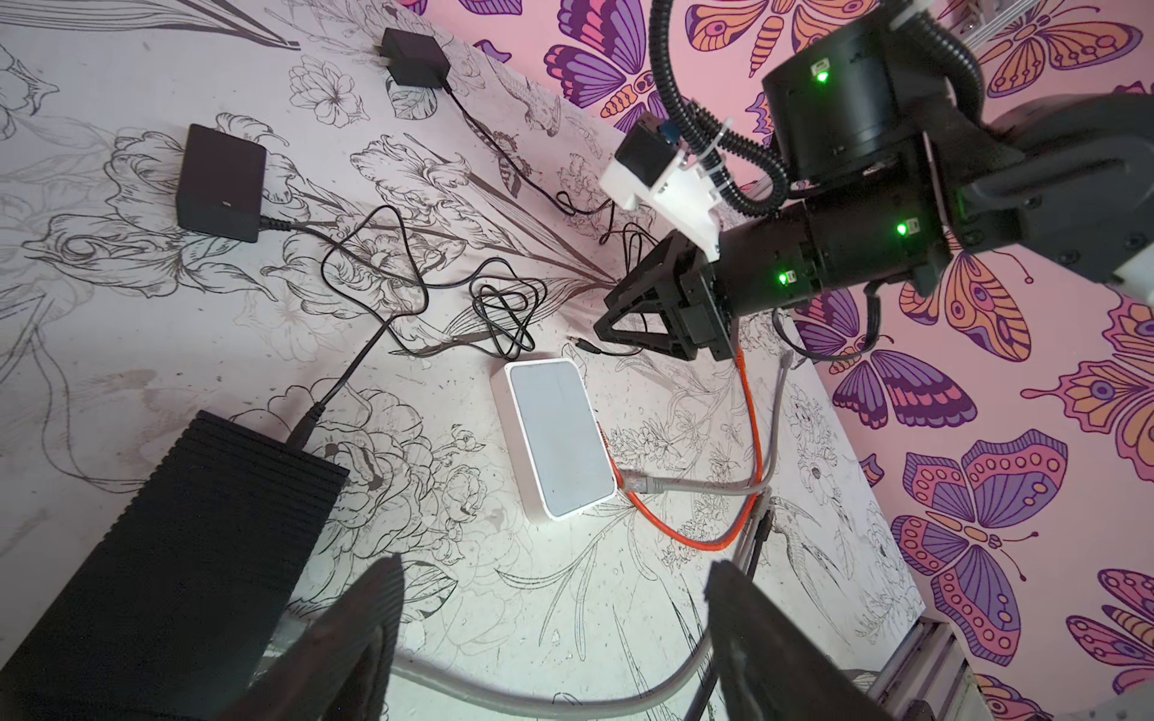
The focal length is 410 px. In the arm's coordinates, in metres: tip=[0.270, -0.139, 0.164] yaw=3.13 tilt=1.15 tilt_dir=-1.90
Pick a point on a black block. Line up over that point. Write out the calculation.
Black block: at (157, 548)
Where the gripper would land: (371, 616)
Error right in the picture ~ -0.086 m
Error up in the picture ~ 0.017 m
Picture right, in the arm's axes = (cos(yaw), sin(yaw)) = (cos(3.13), sin(3.13)) = (-1.000, 0.012)
Picture up, in the arm's axes = (-sin(yaw), cos(yaw)) = (-0.012, -1.000)
Move = error right * picture right + error up * picture up = -0.086 * (-1.000, 0.012) + 0.017 * (-0.012, -1.000) = (0.086, -0.018) m
Goal = tip + move = (0.270, -0.139) + (0.086, -0.018) = (0.356, -0.157) m
Distance to move = sqrt(0.086**2 + (-0.018)**2) = 0.088 m
Lined up to begin with (within 0.02 m)? 0.088 >= 0.02, so no
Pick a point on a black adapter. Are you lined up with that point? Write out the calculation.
Black adapter: at (218, 181)
Where the gripper would land: (371, 616)
Error right in the picture ~ -0.127 m
Error up in the picture ~ 0.181 m
Picture right, in the arm's axes = (cos(yaw), sin(yaw)) = (cos(3.13), sin(3.13)) = (-1.000, 0.012)
Picture up, in the arm's axes = (-sin(yaw), cos(yaw)) = (-0.012, -1.000)
Move = error right * picture right + error up * picture up = -0.127 * (-1.000, 0.012) + 0.181 * (-0.012, -1.000) = (0.125, -0.183) m
Goal = tip + move = (0.270, -0.139) + (0.125, -0.183) = (0.395, -0.322) m
Distance to move = sqrt(0.125**2 + (-0.183)**2) = 0.222 m
Lined up (within 0.02 m)? 0.222 >= 0.02, so no
